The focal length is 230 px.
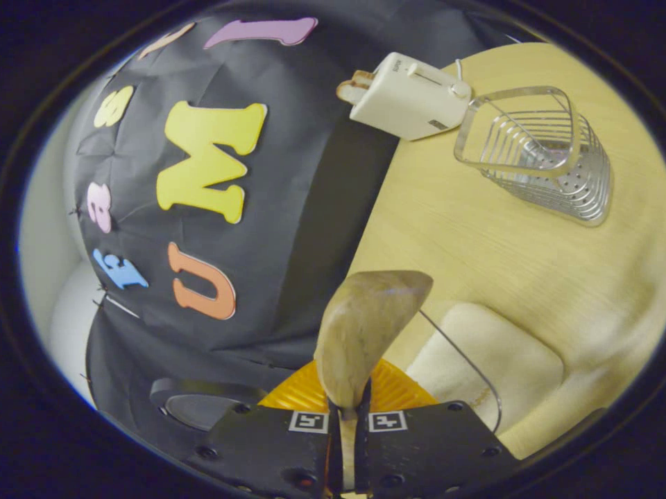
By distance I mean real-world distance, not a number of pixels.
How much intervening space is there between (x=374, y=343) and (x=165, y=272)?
888mm

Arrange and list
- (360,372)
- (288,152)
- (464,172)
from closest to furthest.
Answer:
(360,372), (464,172), (288,152)

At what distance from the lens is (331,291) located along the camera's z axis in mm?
747

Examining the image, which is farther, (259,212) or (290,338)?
(290,338)

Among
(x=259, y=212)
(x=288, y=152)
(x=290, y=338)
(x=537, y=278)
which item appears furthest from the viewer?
(x=290, y=338)

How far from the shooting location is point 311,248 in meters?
0.647

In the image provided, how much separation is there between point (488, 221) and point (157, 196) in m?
0.807

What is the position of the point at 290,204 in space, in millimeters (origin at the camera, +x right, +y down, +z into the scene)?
(-108, -134, 569)

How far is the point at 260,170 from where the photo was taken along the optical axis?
20.46 inches

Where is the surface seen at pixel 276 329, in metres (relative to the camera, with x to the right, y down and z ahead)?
(-0.225, 0.350, 0.825)

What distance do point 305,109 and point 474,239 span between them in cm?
46.5

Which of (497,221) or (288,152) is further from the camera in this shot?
(288,152)

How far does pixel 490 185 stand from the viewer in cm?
24.1

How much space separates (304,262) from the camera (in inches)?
26.35

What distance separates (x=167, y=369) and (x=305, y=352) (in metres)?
0.705

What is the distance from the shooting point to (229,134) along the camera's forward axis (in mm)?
455

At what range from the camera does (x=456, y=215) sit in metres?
0.299

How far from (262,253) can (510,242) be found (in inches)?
23.68

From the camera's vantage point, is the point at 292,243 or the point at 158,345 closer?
the point at 292,243

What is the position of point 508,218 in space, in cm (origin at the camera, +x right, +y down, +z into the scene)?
(19.8, -4.6, 20.1)

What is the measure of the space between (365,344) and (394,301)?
0.021m

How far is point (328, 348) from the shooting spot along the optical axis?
0.078 metres

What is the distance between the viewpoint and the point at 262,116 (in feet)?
1.430
